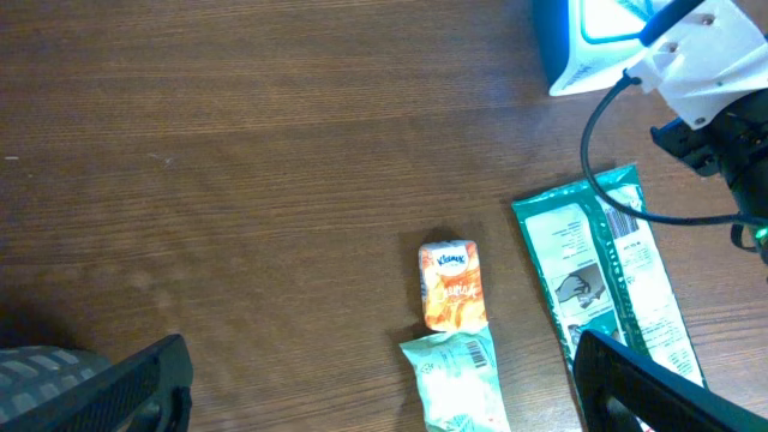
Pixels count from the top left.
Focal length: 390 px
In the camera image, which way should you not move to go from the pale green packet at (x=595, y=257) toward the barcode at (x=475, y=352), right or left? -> right
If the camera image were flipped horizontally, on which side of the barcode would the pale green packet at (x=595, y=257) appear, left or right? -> left
